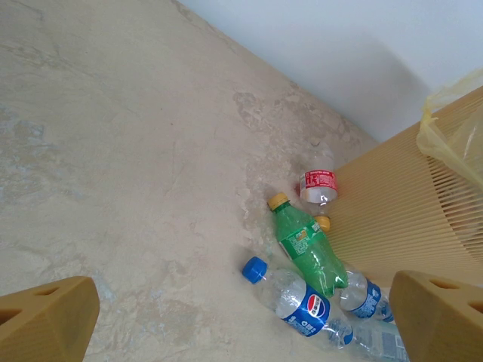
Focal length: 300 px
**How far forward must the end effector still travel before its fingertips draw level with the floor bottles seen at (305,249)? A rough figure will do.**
10 inches

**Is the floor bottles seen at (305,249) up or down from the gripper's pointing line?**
down

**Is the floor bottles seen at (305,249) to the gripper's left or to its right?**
right

